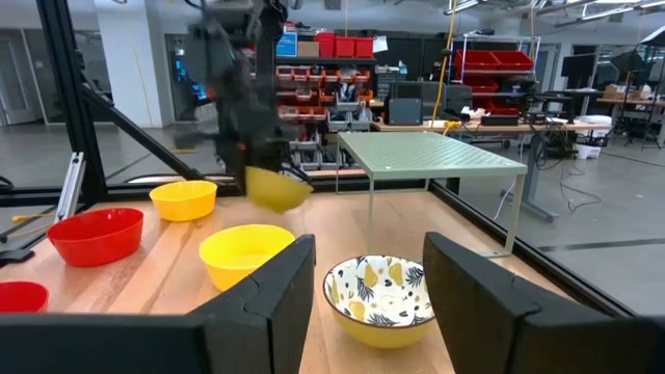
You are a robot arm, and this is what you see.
<question>The gripper must shift which way to line up with the patterned bowl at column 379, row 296, left or right?</question>
<answer>Right</answer>
<question>For alignment with the patterned bowl, how much vertical motion in the tool frame does the gripper need (centimetres)?</question>
<answer>Down by 18.6 cm</answer>
<question>Range to the patterned bowl (centimetres)?</question>
<answer>37.0 cm</answer>
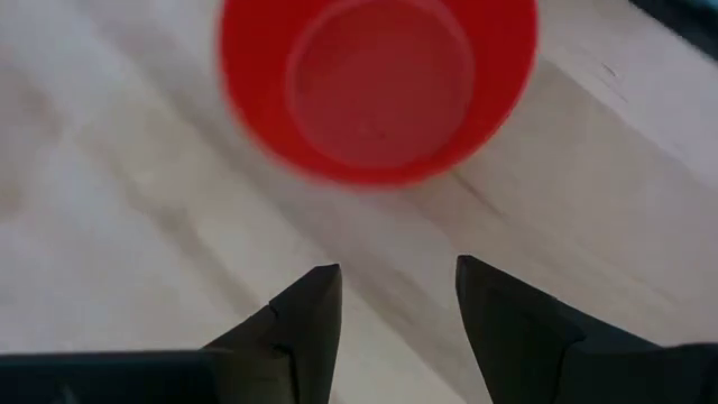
<question>For alignment with the red bowl at column 376, row 83, how much vertical motion in the tool frame does the gripper need (centimetres)?</question>
<answer>Up by 5.1 cm</answer>
<question>Range to the red bowl at column 376, row 83 (centimetres)?</question>
<answer>18.0 cm</answer>
